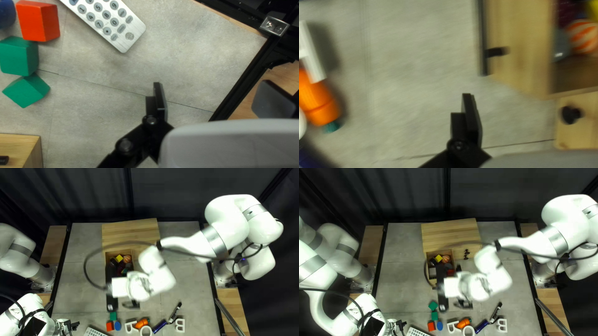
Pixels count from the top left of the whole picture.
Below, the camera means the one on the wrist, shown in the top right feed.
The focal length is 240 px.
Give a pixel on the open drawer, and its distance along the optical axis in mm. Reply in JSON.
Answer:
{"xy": [522, 32], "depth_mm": 251}

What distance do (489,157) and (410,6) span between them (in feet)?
0.852

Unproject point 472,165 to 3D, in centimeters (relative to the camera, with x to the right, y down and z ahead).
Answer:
(0.9, 3.3, 9.5)

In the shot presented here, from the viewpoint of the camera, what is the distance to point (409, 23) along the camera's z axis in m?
0.317

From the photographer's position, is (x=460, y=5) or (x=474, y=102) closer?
(x=474, y=102)

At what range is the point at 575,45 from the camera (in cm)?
35.7

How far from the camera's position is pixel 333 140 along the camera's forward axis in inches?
12.53

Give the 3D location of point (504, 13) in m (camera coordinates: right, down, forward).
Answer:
(0.062, -0.078, 0.274)

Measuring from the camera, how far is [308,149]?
1.015 ft

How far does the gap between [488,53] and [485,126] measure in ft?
0.531

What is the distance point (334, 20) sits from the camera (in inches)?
11.27

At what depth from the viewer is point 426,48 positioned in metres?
0.333

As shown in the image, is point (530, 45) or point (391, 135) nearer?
point (530, 45)

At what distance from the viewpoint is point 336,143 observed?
321 millimetres

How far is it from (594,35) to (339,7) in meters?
0.339

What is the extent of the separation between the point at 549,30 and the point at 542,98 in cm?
6.5

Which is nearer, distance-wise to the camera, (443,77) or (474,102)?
(474,102)

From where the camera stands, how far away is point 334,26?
28.8 centimetres
